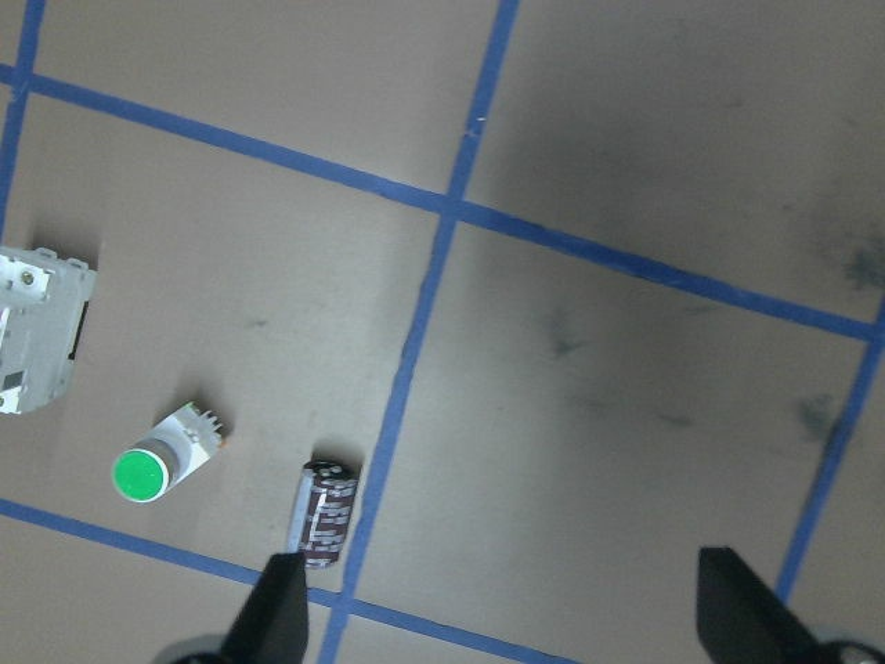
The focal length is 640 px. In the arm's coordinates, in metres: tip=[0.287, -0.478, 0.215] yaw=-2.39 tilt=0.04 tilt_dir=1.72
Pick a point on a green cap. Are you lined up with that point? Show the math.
Green cap: pixel (140, 471)
Spot straight below the gripper: (476, 383)
Offset right in the image: about -0.173 m
Offset up in the image: about -0.034 m
Image right, in the arm's axes = (cos(yaw), sin(yaw)) = (cos(-2.39), sin(-2.39)) = (-0.731, -0.683)
Image up, in the arm's axes = (-sin(yaw), cos(yaw)) = (0.683, -0.731)
Move = offset right * image right + offset up * image up = -0.173 * (-0.731, -0.683) + (-0.034) * (0.683, -0.731) = (0.103, 0.143) m
Target = tip + move = (0.287, -0.478) + (0.103, 0.143) = (0.390, -0.335) m
Length of the move = sqrt(0.103^2 + 0.143^2) = 0.176 m
Lined up (within 0.02 m)? 0.176 >= 0.02, so no
